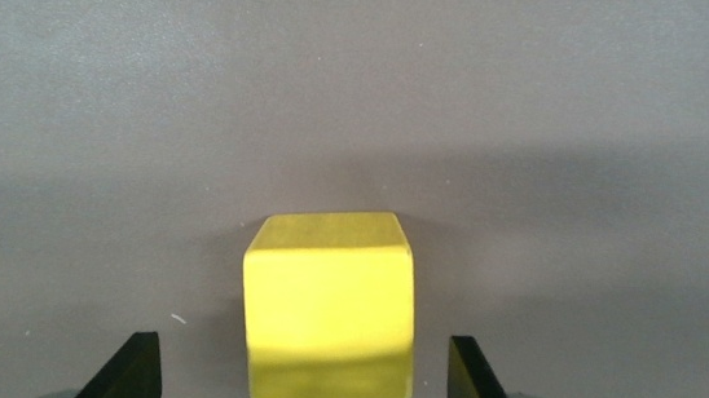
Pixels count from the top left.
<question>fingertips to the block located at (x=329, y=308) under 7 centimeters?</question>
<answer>Yes</answer>
